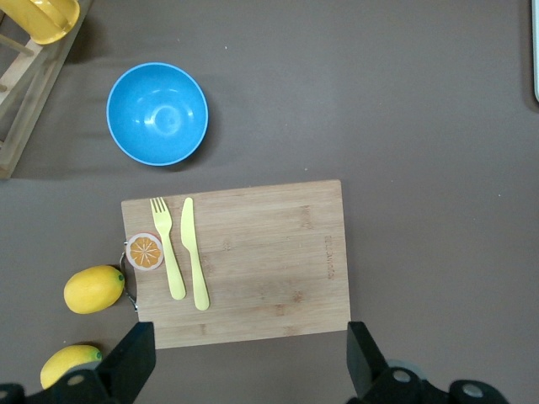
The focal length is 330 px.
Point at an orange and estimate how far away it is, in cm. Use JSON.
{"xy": [145, 247], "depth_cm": 48.6}
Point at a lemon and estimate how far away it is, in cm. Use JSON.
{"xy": [94, 288], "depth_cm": 45.4}
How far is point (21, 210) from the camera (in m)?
0.494
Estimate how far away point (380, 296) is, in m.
0.521
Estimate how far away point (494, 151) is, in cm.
50.1
